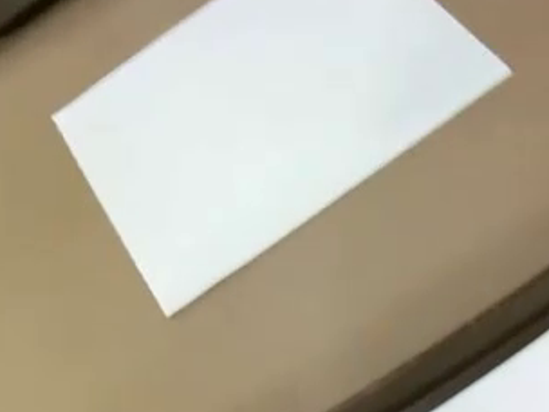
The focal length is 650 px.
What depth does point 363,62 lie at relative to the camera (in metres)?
0.47

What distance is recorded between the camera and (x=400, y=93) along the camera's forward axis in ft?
1.48

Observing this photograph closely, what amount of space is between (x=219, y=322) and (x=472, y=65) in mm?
252

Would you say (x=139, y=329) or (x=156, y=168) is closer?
(x=139, y=329)

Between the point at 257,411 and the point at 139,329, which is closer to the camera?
the point at 257,411

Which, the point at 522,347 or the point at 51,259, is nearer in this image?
the point at 522,347

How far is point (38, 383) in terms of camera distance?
0.43 meters

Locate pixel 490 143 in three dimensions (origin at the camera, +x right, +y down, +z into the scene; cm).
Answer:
(14.5, -4.3, 42.2)

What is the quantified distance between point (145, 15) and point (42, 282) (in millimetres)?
241

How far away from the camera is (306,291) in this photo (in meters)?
0.41

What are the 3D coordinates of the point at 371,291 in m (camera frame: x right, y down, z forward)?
(0.061, 0.053, 0.403)

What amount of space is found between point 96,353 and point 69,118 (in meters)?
0.20

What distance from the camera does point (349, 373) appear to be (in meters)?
0.39

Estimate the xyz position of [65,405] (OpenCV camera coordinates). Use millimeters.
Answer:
(-145, 137, 422)

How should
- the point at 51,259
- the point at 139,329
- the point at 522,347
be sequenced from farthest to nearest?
the point at 51,259
the point at 139,329
the point at 522,347

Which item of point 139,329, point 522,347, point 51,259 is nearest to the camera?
point 522,347

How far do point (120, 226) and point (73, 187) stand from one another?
0.193 ft

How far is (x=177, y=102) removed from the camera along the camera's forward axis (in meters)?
0.49

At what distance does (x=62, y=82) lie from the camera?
534 millimetres

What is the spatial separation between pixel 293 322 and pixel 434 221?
0.365ft

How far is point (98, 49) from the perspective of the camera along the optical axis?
1.762ft

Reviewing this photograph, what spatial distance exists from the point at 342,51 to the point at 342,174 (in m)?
0.10

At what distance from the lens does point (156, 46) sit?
0.52 metres
